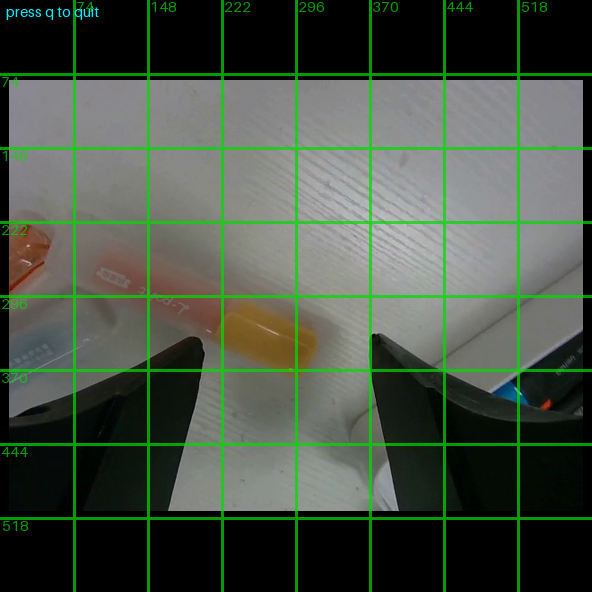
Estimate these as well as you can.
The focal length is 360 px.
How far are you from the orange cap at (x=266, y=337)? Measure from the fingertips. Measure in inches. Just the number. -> 0.5
